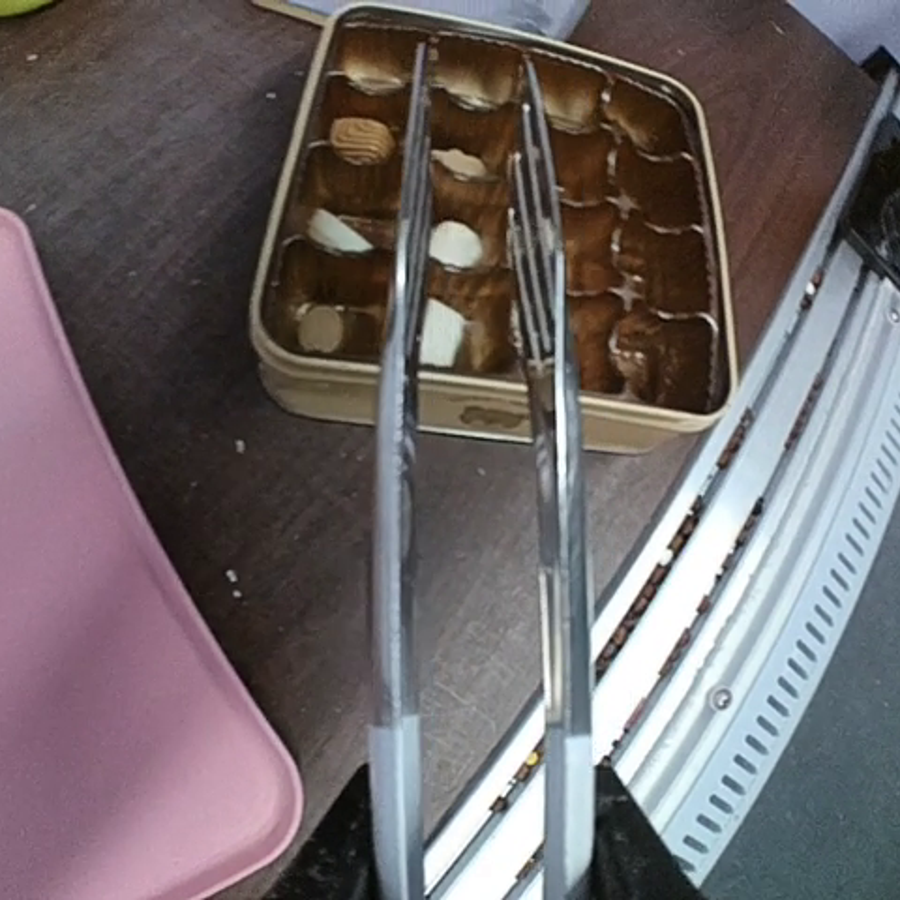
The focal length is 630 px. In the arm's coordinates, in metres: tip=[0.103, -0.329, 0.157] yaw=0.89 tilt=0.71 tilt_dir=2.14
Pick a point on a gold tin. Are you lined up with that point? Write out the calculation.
Gold tin: pixel (642, 224)
Spot straight below the gripper: (485, 795)
Gap right in the picture ≈ 0.096 m
Gap up in the picture ≈ 0.192 m
Picture right, in the arm's axes = (cos(yaw), sin(yaw)) = (cos(0.89), sin(0.89)) = (0.629, 0.777)
Picture up, in the arm's axes = (-sin(yaw), cos(yaw)) = (-0.777, 0.629)
Move = gap right * picture right + gap up * picture up = 0.096 * (0.629, 0.777) + 0.192 * (-0.777, 0.629) = (-0.089, 0.195) m
Target = tip + move = (0.103, -0.329) + (-0.089, 0.195) = (0.014, -0.134) m
Length of the move = sqrt((-0.089)^2 + 0.195^2) = 0.214 m
Lined up (within 0.02 m)? 0.214 >= 0.02, so no
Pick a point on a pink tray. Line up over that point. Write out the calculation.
Pink tray: pixel (68, 745)
Spot straight below the gripper: (485, 795)
Gap right in the picture ≈ -0.126 m
Gap up in the picture ≈ -0.030 m (measured parallel to the ground, though from here the point appears above the landing spot)
Picture right, in the arm's axes = (cos(yaw), sin(yaw)) = (cos(0.89), sin(0.89)) = (0.629, 0.777)
Picture up, in the arm's axes = (-sin(yaw), cos(yaw)) = (-0.777, 0.629)
Move = gap right * picture right + gap up * picture up = -0.126 * (0.629, 0.777) + (-0.030) * (-0.777, 0.629) = (-0.056, -0.117) m
Target = tip + move = (0.103, -0.329) + (-0.056, -0.117) = (0.047, -0.446) m
Length of the move = sqrt((-0.056)^2 + (-0.117)^2) = 0.130 m
Lined up before moving (within 0.02 m)? 0.130 >= 0.02, so no
